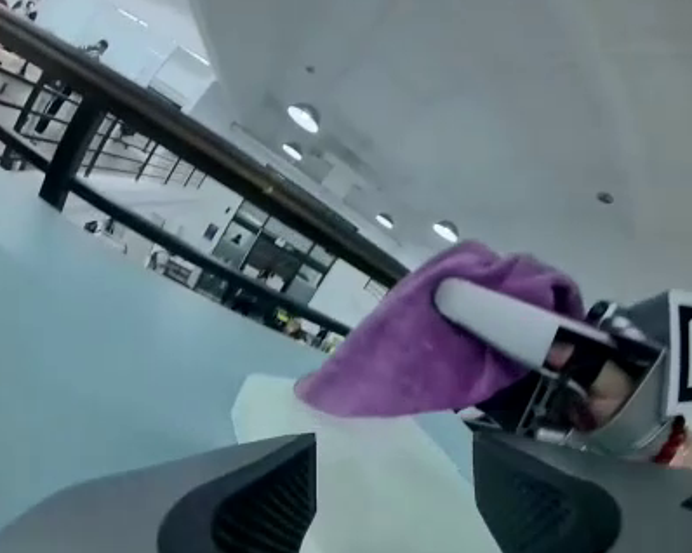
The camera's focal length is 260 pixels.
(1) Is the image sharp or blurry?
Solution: Blurry
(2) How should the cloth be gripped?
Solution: Pinch a fold of the fabric firmly between the fingers and lift it gently.
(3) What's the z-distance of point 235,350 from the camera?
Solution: 0.41 m
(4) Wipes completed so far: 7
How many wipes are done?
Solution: 7 wipes have been completed so far.
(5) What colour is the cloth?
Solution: Purple
